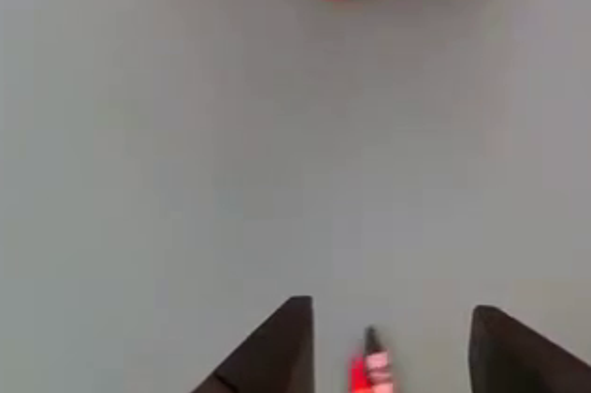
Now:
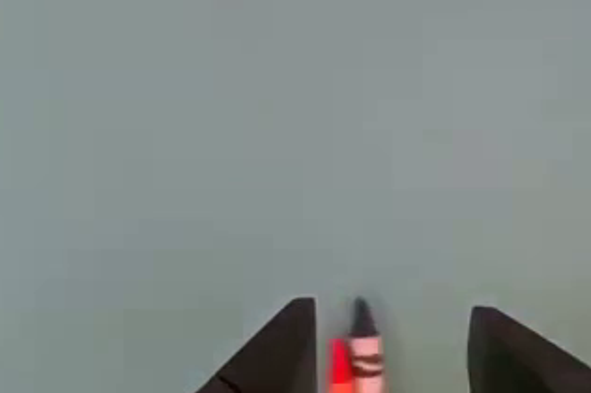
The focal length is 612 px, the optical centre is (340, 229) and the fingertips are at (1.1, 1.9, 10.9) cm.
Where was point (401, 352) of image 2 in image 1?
[405, 363]
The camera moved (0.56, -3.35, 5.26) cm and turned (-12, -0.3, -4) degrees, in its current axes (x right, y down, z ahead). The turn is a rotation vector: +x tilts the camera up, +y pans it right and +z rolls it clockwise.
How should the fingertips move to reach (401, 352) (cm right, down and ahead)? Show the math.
Same point in image 1: (405, 363)
Lens distortion: small
Corrected for the turn = (405, 363) rotated by (12, 0.3, 4) degrees = (402, 237)
Disparity in y = 237 − 352 = -115 px
Pixels from centre = 237 − 229 = 8 px
Depth = (focal length × move down − pixels from centre × move ahead) / disparity = (612 × (-3.35) − 8 × 5.26) / (-115) = (-2050.2 − 42.08) / (-115) = -2092.28 / (-115) = 18.2 cm
Right of the camera = (x − centre x) × depth / focal length = (401 − 340) × 18.2 / 612 = 1.8 cm
Down from the camera = (y − centre y) × depth / focal length = (352 − 229) × 18.2 / 612 = 3.7 cm
From the fingertips = (right, down, depth) − fingertips = (1.8, 3.7, 18.2) − (1.1, 1.9, 10.9) = (0.7, 1.8, 7.3) cm
If I closed now, would that point be between the fingertips? no
